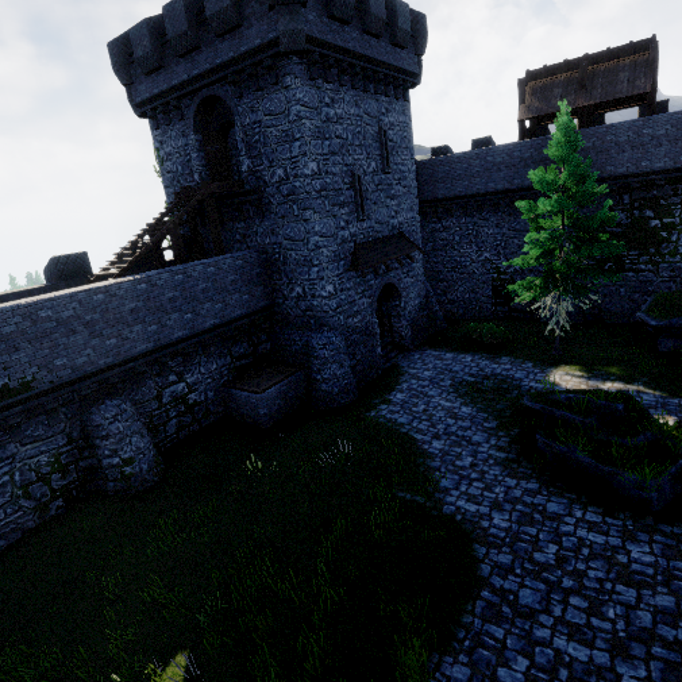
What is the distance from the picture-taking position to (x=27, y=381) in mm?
12082

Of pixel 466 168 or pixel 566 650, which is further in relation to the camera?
pixel 466 168

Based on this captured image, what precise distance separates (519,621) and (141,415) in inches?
513

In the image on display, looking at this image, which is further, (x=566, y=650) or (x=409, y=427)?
(x=409, y=427)

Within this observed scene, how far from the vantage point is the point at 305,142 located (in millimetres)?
16534

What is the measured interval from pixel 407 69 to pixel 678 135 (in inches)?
524

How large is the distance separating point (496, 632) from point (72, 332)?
13247 millimetres

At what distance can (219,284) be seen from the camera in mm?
17342

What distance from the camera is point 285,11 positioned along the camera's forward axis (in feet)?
48.1

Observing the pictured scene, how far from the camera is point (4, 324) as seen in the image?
37.8 ft

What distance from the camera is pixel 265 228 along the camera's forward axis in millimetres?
18959

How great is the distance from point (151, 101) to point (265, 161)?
730 cm

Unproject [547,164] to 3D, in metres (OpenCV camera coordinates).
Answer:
(11.43, -9.85, 23.94)

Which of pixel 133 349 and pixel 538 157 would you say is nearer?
pixel 133 349

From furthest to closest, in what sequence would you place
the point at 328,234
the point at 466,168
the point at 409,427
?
the point at 466,168 > the point at 328,234 > the point at 409,427

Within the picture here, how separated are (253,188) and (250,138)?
2.10 metres

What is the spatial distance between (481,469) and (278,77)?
15.6 metres

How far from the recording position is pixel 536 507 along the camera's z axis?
11.1m

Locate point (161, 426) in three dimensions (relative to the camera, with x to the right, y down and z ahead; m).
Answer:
(-6.80, 3.19, 16.28)

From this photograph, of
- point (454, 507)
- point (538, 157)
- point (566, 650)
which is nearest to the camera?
point (566, 650)

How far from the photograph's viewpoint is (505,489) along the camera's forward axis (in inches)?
469

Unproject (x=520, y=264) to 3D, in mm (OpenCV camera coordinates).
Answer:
(7698, -3337, 18687)

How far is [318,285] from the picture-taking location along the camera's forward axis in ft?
60.1
